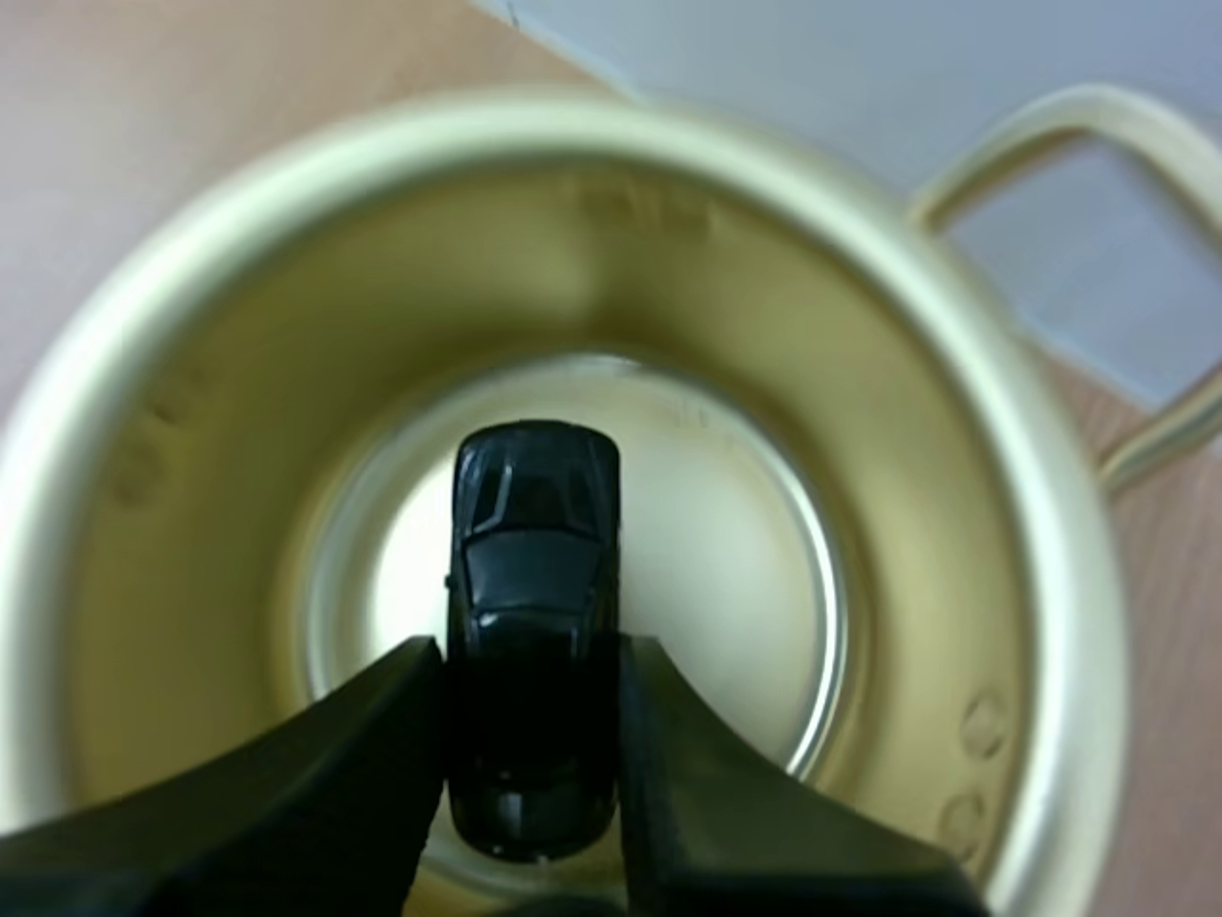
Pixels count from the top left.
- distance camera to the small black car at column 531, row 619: 0.11 m
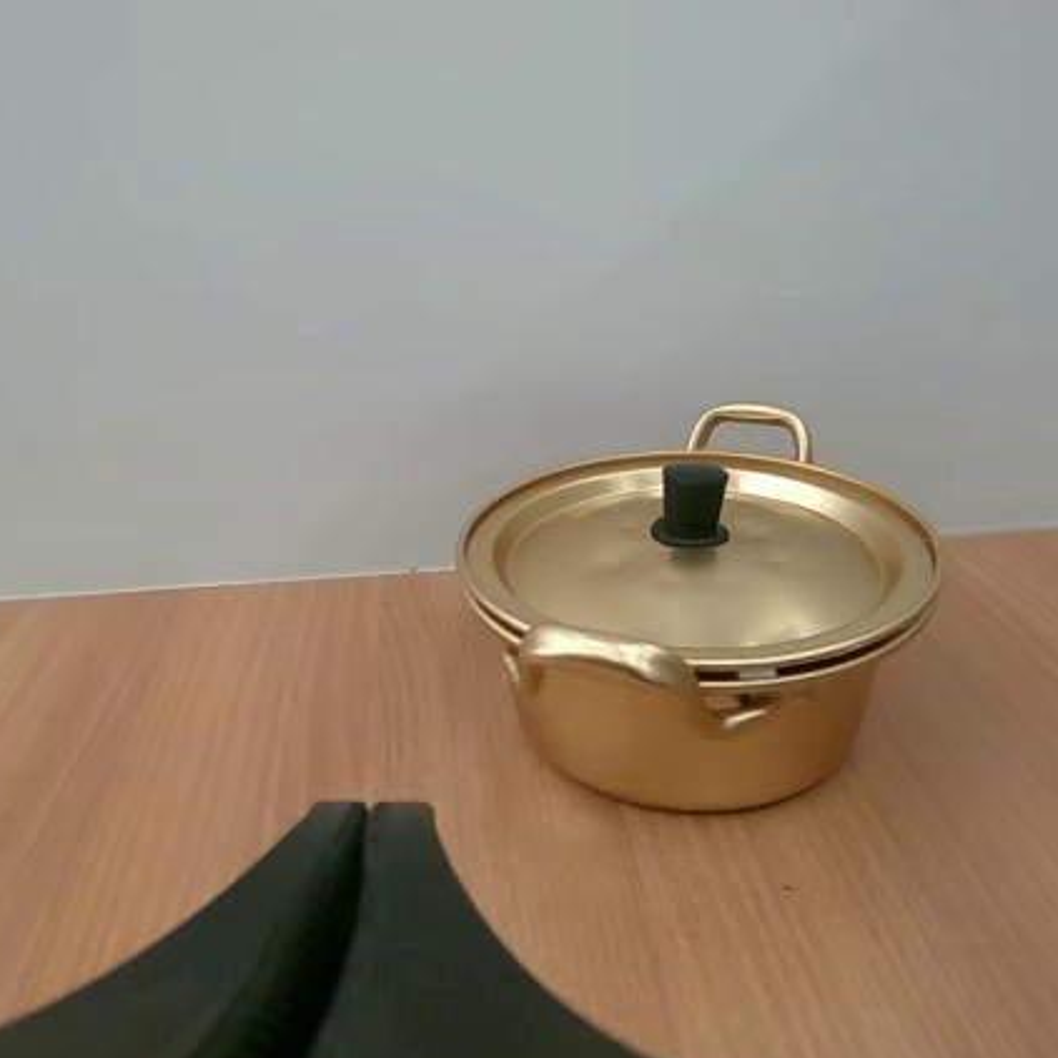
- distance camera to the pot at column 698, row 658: 0.29 m
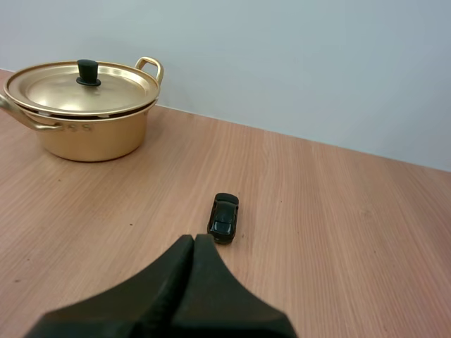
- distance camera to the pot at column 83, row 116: 0.28 m
